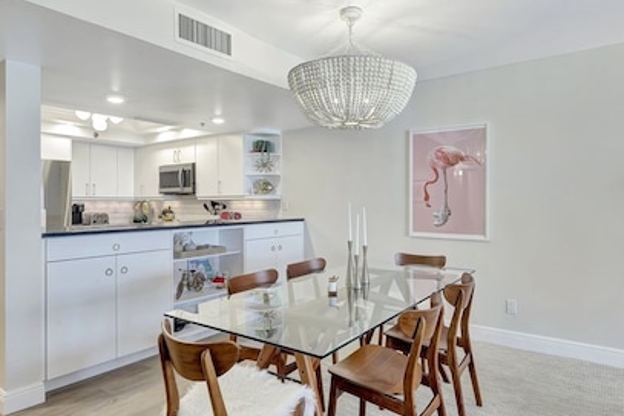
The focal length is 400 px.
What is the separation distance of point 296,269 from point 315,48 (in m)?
1.70

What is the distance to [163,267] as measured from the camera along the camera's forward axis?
335 cm

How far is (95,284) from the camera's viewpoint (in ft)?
9.46

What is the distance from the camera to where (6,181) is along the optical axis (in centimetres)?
248

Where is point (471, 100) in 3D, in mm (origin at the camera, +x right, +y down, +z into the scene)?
(1423, -947, 3565)

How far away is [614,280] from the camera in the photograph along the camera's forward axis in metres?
2.96

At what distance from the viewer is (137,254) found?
3.16 metres

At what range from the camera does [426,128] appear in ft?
12.4

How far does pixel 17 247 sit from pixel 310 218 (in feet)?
9.43

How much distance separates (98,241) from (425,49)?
2874mm

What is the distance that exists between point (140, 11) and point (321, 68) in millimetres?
1065

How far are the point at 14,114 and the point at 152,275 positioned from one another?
1450mm

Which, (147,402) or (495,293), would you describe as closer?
(147,402)

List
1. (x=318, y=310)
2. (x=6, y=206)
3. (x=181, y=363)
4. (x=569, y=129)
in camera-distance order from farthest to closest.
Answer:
(x=569, y=129)
(x=6, y=206)
(x=318, y=310)
(x=181, y=363)

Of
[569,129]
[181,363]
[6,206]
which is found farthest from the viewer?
[569,129]

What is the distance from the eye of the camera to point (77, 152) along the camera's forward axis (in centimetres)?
568

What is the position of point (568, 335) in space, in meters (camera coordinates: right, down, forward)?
(2.06, 1.03, 3.14)

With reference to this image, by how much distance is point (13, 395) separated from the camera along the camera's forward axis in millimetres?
2454

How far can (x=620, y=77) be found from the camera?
2.96 meters

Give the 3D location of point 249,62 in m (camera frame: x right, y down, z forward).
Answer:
(-0.44, -1.02, 2.88)

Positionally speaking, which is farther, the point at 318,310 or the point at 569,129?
the point at 569,129

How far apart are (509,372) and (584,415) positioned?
610 millimetres
